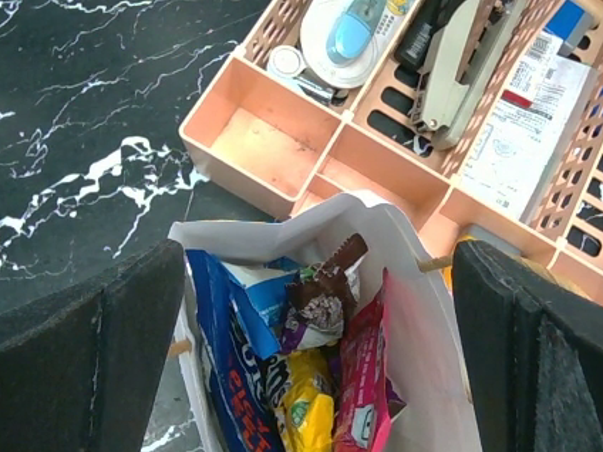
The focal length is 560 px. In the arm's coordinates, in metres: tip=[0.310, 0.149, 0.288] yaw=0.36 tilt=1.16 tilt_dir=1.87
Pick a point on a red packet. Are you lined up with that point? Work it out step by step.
Red packet: pixel (361, 387)
Going straight down, the gripper lands at: (288, 295)
Offset right in the image ~ 0.038 m
Offset up in the image ~ -0.045 m
Image right, in the arm's axes = (cos(yaw), sin(yaw)) = (cos(0.36), sin(0.36)) = (0.936, 0.352)
Image up, in the arm's axes = (-sin(yaw), cos(yaw)) = (-0.352, 0.936)
Move = offset right * image right + offset up * image up = 0.038 * (0.936, 0.352) + (-0.045) * (-0.352, 0.936) = (0.051, -0.029) m
Target = tip + move = (0.310, 0.149) + (0.051, -0.029) = (0.361, 0.120) m
Distance to move = sqrt(0.051**2 + (-0.029)**2) = 0.059 m
Lined up (within 0.02 m)? 0.059 >= 0.02, so no
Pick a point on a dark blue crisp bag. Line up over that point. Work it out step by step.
Dark blue crisp bag: pixel (223, 387)
Going straight down, the gripper lands at: (288, 295)
Offset right in the image ~ -0.027 m
Offset up in the image ~ -0.041 m
Image right, in the arm's axes = (cos(yaw), sin(yaw)) = (cos(0.36), sin(0.36)) = (0.936, 0.352)
Image up, in the arm's axes = (-sin(yaw), cos(yaw)) = (-0.352, 0.936)
Move = offset right * image right + offset up * image up = -0.027 * (0.936, 0.352) + (-0.041) * (-0.352, 0.936) = (-0.011, -0.048) m
Target = tip + move = (0.310, 0.149) + (-0.011, -0.048) = (0.299, 0.101) m
Distance to move = sqrt((-0.011)**2 + (-0.048)**2) = 0.049 m
Lined up before the move (within 0.02 m)? 0.049 >= 0.02, so no
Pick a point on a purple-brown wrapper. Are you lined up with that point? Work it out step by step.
Purple-brown wrapper: pixel (317, 302)
Going straight down, the gripper lands at: (288, 295)
Offset right in the image ~ 0.016 m
Offset up in the image ~ -0.004 m
Image right, in the arm's axes = (cos(yaw), sin(yaw)) = (cos(0.36), sin(0.36)) = (0.936, 0.352)
Image up, in the arm's axes = (-sin(yaw), cos(yaw)) = (-0.352, 0.936)
Move = offset right * image right + offset up * image up = 0.016 * (0.936, 0.352) + (-0.004) * (-0.352, 0.936) = (0.016, 0.002) m
Target = tip + move = (0.310, 0.149) + (0.016, 0.002) = (0.326, 0.151) m
Distance to move = sqrt(0.016**2 + 0.002**2) = 0.016 m
Lined up (within 0.02 m)? 0.016 < 0.02, so yes
